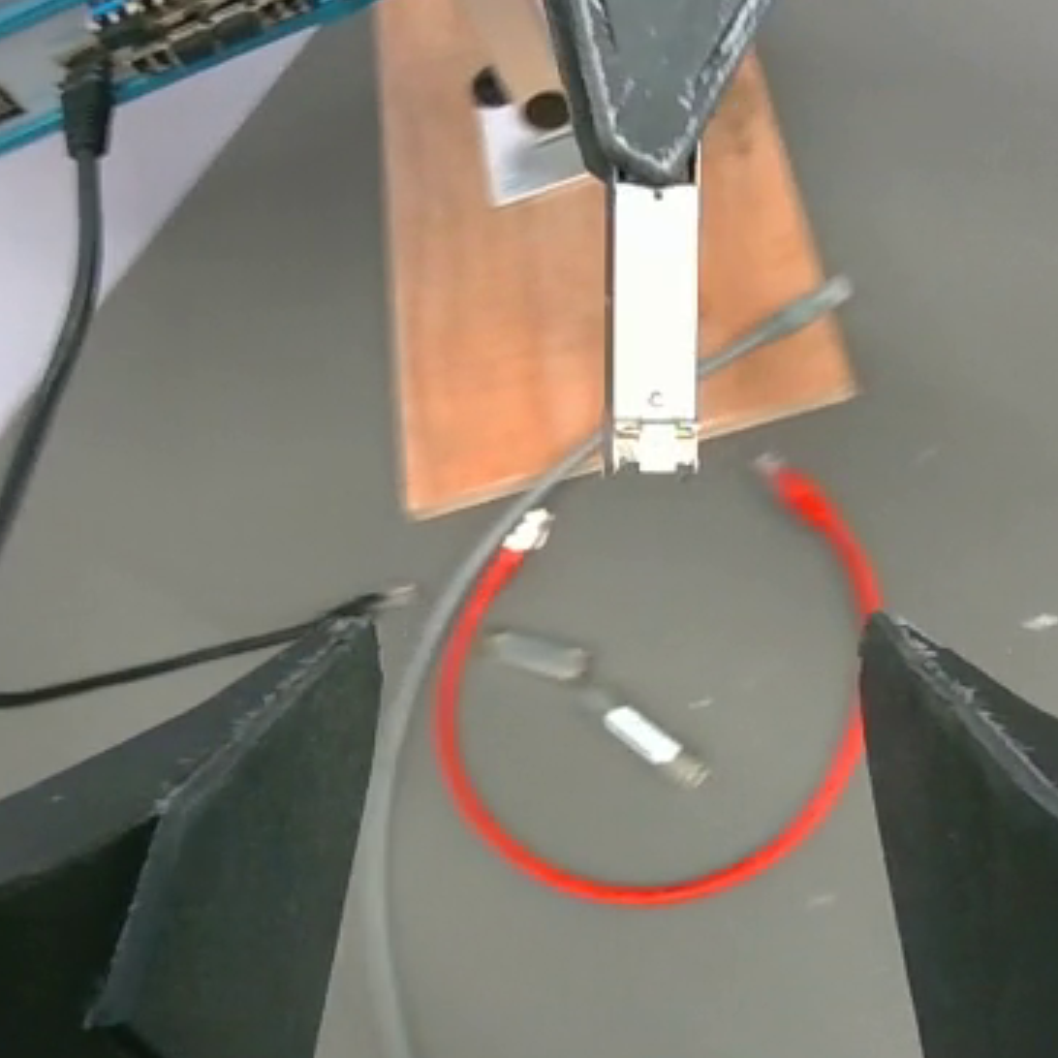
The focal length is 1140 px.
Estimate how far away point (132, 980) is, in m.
0.078
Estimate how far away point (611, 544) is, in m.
0.530
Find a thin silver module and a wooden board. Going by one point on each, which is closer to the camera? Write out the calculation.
Thin silver module: at (655, 335), depth ≈ 17.7 cm
Wooden board: at (492, 353), depth ≈ 58.5 cm
Comparison: 17.7 < 58.5
Closer to the camera: thin silver module
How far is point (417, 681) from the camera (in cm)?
52.8
